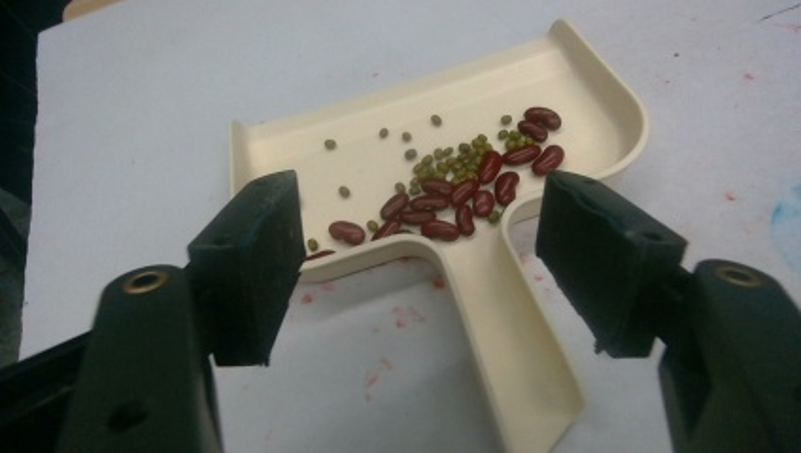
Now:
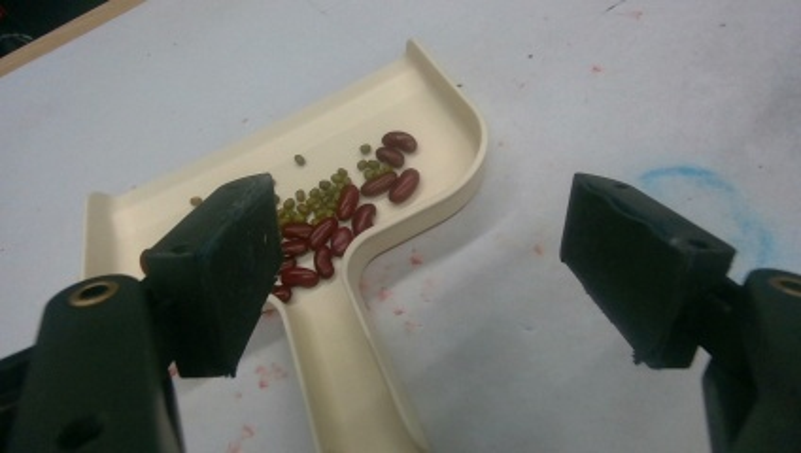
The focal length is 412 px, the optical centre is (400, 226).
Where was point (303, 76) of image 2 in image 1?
[436, 41]
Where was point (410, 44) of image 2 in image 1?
[560, 24]
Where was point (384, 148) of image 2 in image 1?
[526, 121]
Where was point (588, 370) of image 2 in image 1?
hidden
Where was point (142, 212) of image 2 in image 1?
[274, 146]
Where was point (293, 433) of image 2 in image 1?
[433, 371]
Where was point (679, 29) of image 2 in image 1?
out of view
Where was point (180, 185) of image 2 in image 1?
[313, 127]
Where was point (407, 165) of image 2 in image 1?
[550, 141]
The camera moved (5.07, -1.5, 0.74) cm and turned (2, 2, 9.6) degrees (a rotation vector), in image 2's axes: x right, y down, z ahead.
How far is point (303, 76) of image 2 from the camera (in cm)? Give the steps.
In image 1: (436, 41)
Lens distortion: small
Without the rotation = (436, 41) rotated by (-2, -2, -9.6) degrees = (392, 56)
Shift in x = 392 - 303 = 89 px
Pixels from centre = 392 - 400 = -8 px
Depth = (focal length · move right - pixels from centre · move ahead) / shift = (412 · 5.07 - (-8) · 0.74) / 89 = (2088.84 - (-5.92)) / 89 = 2094.76 / 89 = 23.5 cm
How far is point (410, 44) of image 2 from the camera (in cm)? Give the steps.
In image 1: (560, 24)
Lens distortion: small
Without the rotation = (560, 24) rotated by (-2, -2, -9.6) degrees = (508, 22)
Shift in x = 508 - 410 = 98 px
Pixels from centre = 508 - 400 = 108 px
Depth = (focal length · move right - pixels from centre · move ahead) / shift = (412 · 5.07 - 108 · 0.74) / 98 = (2088.84 - 79.92) / 98 = 2008.92 / 98 = 20.5 cm
